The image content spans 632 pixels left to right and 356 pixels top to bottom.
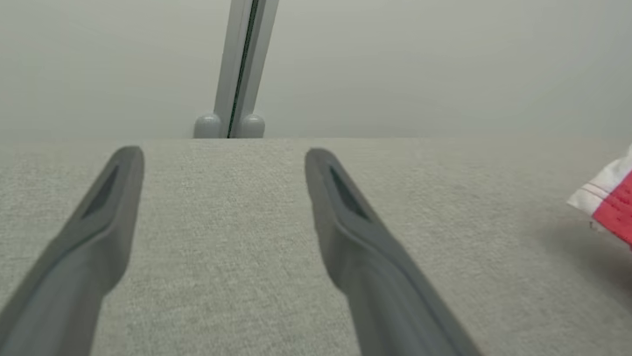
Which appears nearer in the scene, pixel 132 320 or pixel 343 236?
pixel 343 236

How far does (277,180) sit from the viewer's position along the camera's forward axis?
0.938 feet

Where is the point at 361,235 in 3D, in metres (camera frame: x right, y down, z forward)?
(0.008, 0.010, 0.081)

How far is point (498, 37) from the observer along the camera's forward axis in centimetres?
76.6

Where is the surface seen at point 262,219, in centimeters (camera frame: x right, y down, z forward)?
(-3.1, 2.3, 24.7)

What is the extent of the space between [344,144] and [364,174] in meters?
0.051

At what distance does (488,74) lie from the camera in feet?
2.648

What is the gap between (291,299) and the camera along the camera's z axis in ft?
0.662

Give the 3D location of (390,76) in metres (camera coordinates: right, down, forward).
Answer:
(0.122, -0.169, 0.724)

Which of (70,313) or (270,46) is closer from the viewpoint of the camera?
(70,313)

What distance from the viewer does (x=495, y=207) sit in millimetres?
318

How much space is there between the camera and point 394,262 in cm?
7.6

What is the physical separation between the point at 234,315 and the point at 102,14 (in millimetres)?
452

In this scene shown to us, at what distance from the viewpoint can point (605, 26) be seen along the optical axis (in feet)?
2.806

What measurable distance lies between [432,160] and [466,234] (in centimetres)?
9.8

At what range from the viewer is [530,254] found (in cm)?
27.9

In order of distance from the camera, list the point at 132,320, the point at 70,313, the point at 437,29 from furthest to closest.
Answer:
the point at 437,29 > the point at 132,320 > the point at 70,313

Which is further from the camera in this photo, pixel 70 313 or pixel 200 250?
pixel 200 250

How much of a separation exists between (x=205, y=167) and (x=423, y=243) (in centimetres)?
14.1

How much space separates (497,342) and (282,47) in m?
0.497

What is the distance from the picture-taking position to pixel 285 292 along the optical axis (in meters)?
0.204

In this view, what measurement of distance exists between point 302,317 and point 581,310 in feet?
0.486

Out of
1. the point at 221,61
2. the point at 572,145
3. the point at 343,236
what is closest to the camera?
the point at 343,236
